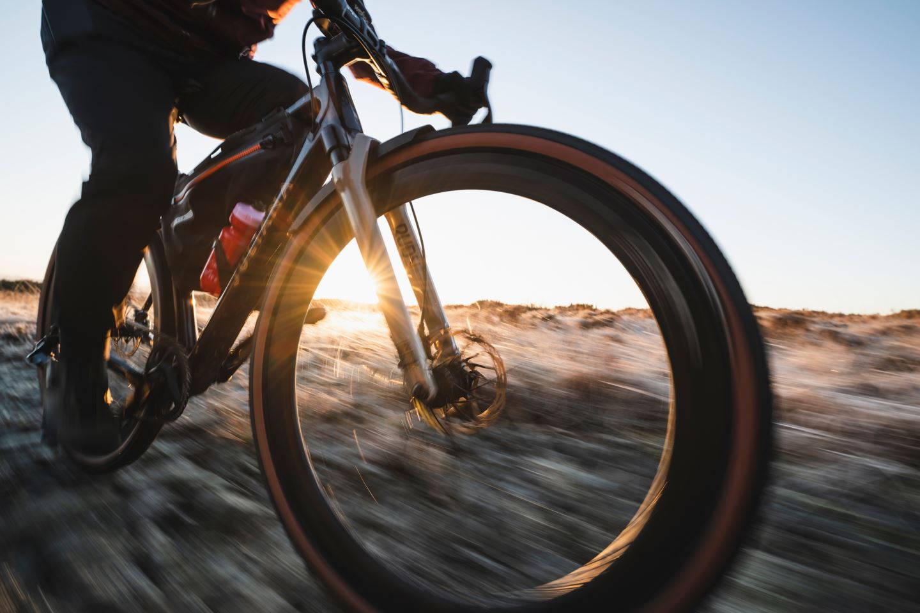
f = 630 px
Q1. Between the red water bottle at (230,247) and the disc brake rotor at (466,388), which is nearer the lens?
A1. The disc brake rotor

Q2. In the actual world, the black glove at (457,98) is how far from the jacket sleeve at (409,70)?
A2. About 13.0 centimeters

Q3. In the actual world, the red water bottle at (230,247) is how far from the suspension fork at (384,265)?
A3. About 41.1 centimeters

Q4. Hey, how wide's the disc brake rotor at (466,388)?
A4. About 15.6 centimeters

